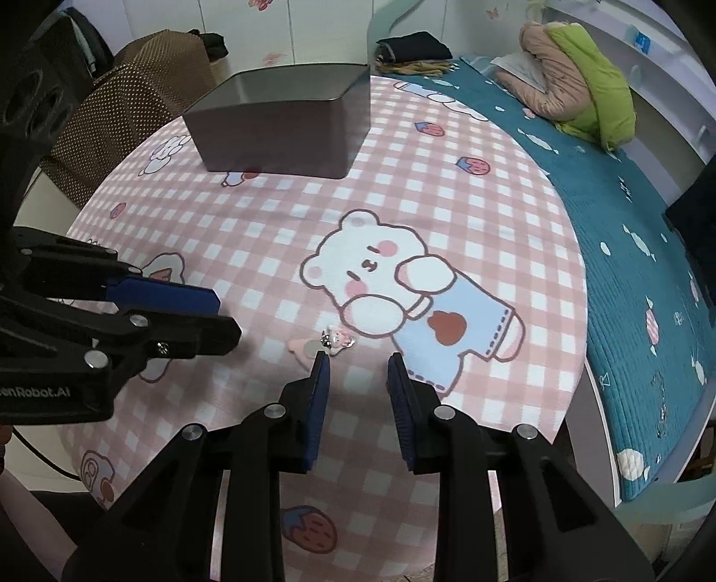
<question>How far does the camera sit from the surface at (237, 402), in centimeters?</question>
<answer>The surface at (237, 402) sits about 12.7cm away.</answer>
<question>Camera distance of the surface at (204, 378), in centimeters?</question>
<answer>About 13.2cm from the camera.</answer>
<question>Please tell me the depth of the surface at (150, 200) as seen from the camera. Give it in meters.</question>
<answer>The camera is 0.207m from the surface at (150, 200).</answer>
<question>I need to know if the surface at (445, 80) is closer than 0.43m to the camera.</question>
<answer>no</answer>
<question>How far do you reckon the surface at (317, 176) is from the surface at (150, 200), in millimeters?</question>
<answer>Just about 175mm.</answer>
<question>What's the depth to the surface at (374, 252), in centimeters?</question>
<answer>Somewhere near 16.6cm.</answer>
